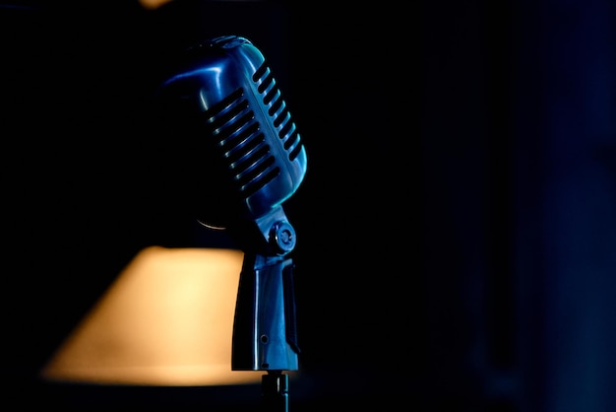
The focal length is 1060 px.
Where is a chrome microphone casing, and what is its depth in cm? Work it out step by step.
Pixel: (247, 186)
Edge pixels: (220, 38), (279, 370)
Apparent size = sqrt((279 - 220)**2 + (370 - 38)**2) = 337 px
True size ~ 18.3 cm
Depth = focal length * true size / apparent size = 1060 * 18.3 / 337 = 57.6 cm
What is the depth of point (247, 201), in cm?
57.6
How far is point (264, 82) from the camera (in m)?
0.583
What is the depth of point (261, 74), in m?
0.581
